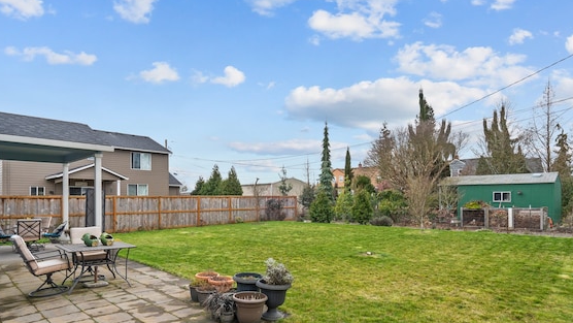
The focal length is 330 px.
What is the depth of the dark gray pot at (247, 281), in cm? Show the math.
Endpoints: (233, 277), (261, 277)
Actual size ≈ 35.0 cm
Size in the image = 261 - 233 = 28 px
Depth = focal length * actual size / size in the image = 330 * 35.0 / 28 = 412.5 cm
